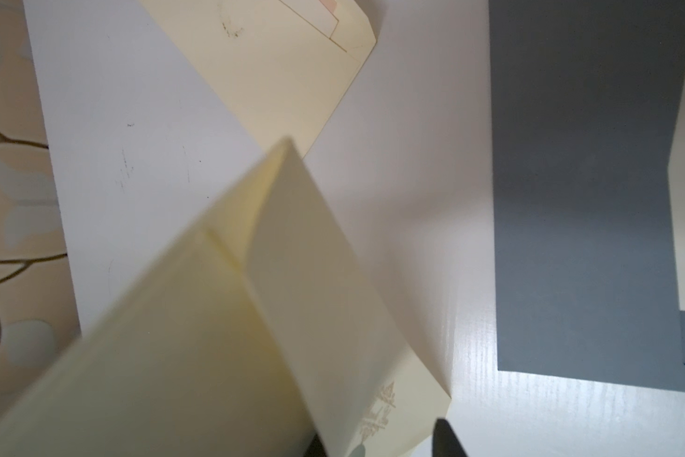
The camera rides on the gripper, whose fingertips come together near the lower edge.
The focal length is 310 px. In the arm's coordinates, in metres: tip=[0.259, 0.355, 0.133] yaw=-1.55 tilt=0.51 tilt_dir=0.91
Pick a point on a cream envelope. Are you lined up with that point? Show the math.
Cream envelope: at (278, 46)
Where the gripper would land: (457, 315)
Gap right in the picture: about -0.138 m
Gap up in the picture: about 0.176 m
Picture right, in the arm's axes = (cos(yaw), sin(yaw)) = (cos(-1.55), sin(-1.55)) = (0.021, -1.000)
Picture up, in the arm's axes = (-sin(yaw), cos(yaw)) = (1.000, 0.021)
Move = gap right * picture right + gap up * picture up = -0.138 * (0.021, -1.000) + 0.176 * (1.000, 0.021) = (0.173, 0.142) m
Goal = tip + move = (0.259, 0.355) + (0.173, 0.142) = (0.432, 0.497) m
Distance to move = sqrt(0.173^2 + 0.142^2) = 0.224 m
Lined up (within 0.02 m)? 0.224 >= 0.02, so no
